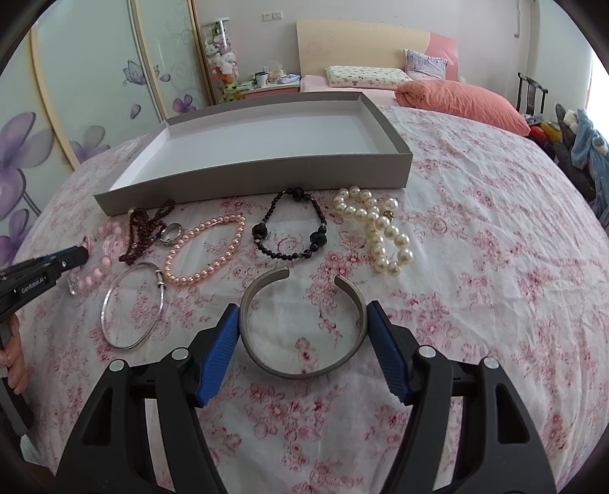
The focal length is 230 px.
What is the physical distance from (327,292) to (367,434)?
3.31 inches

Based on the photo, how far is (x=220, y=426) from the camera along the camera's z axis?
0.089 meters

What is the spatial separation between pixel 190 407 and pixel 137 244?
17.4 centimetres

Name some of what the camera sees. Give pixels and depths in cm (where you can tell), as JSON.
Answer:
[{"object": "small metal ring", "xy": [172, 233]}, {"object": "grey box lid", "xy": [267, 175], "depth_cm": 17.7}, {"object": "white pearl strand", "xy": [375, 228]}, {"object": "black bead bracelet", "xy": [289, 232]}, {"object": "dark red bead strand", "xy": [147, 232]}, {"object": "peach pearl bracelet", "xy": [208, 251]}]

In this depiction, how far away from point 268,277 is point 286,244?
3.2 cm

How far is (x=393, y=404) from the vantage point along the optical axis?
9.1cm

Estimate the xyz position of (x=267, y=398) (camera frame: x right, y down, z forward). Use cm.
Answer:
(-1.9, 7.6, 9.9)

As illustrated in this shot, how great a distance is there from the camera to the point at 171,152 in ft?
0.918

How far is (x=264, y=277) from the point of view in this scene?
13.5 centimetres

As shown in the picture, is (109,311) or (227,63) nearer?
(109,311)

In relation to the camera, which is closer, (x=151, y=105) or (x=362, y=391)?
(x=362, y=391)

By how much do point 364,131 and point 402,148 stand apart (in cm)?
10.2

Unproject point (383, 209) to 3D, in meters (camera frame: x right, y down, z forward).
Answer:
(0.059, -0.028, 0.169)

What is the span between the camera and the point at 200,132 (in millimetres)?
313

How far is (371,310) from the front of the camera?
0.108 meters

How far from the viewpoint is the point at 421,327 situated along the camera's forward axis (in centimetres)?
11.5

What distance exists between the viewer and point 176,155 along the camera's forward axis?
0.886 ft

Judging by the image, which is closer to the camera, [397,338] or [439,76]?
[397,338]
